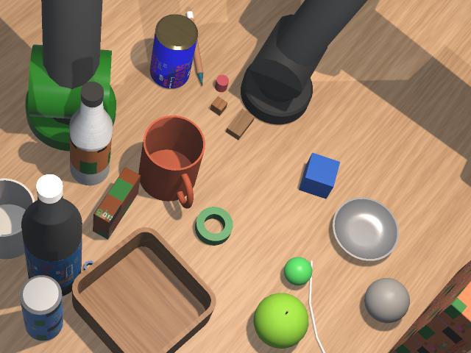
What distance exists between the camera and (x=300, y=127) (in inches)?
58.07

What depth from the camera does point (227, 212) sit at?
1367 mm

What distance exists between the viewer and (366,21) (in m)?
1.59

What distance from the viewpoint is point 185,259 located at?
4.408ft

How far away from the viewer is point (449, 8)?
1634 mm

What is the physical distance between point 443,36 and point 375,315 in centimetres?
56.6

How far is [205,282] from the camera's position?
4.374 ft

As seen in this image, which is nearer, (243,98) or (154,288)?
(154,288)

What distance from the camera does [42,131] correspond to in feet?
4.46

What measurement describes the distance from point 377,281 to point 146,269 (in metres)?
0.34

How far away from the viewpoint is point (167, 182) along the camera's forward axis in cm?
132.0

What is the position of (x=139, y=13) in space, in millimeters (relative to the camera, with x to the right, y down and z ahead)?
(-163, -277, 1521)

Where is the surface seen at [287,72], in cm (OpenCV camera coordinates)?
(7.8, -15.6, 134.1)

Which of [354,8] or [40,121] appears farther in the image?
[40,121]

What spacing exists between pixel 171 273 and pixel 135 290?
0.192 feet

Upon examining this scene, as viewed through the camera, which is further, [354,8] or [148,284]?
[148,284]

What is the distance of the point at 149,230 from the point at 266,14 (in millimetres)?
488

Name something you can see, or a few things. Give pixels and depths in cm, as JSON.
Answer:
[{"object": "ball", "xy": [387, 300], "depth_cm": 129.8}, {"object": "mug", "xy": [171, 151], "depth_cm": 141.3}]
